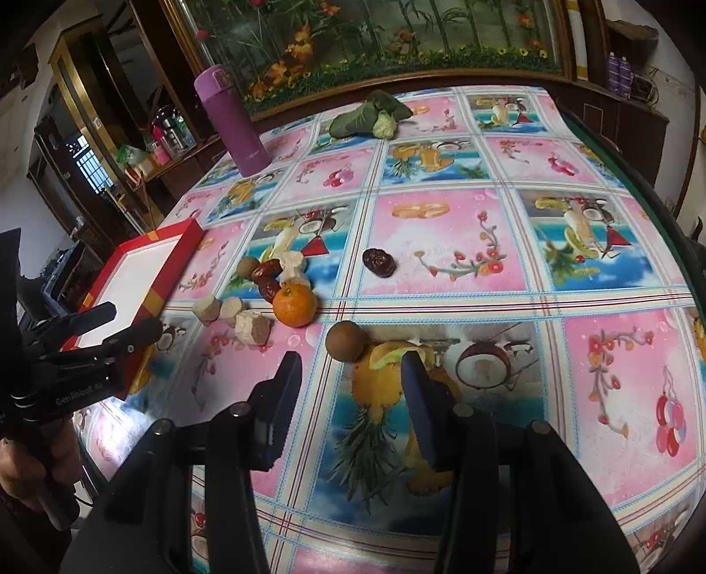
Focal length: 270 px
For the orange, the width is three centimetres.
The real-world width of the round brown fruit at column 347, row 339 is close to two centimetres.
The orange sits eighteen centimetres from the camera.
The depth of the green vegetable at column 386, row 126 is thirty-four centimetres.
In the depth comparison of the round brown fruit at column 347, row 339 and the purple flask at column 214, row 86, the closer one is the round brown fruit.
